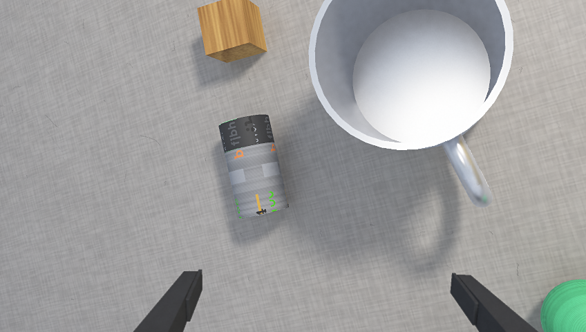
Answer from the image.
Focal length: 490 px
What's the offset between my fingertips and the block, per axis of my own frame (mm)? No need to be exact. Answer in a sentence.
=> Move the gripper 45 mm to the left, 73 mm up and 199 mm forward.
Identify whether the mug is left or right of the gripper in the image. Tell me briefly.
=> Going by the photo, right.
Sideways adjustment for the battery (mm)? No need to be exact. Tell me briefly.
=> Close to 32 mm to the left.
